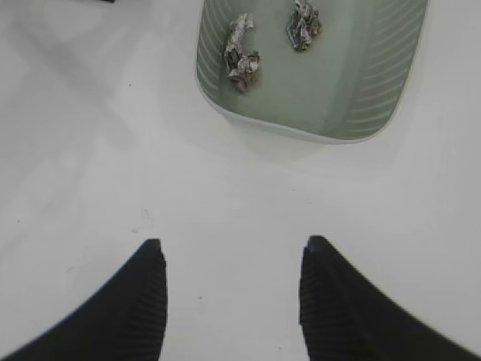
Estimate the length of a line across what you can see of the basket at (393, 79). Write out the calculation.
Physical span: about 15.7 cm
Opposite edges: (197, 51), (414, 51)
Apparent span = 414 - 197 = 217 px
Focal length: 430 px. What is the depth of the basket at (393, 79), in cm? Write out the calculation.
Distance from the camera = focal length * physical span / apparent span = 430 * 15.7 / 217 = 31.1 cm
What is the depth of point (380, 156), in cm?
39.6
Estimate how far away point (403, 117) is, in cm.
39.9
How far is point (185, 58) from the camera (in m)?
0.40
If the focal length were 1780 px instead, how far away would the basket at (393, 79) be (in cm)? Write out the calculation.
Distance from the camera = focal length * physical span / apparent span = 1780 * 15.7 / 217 = 128.8 cm
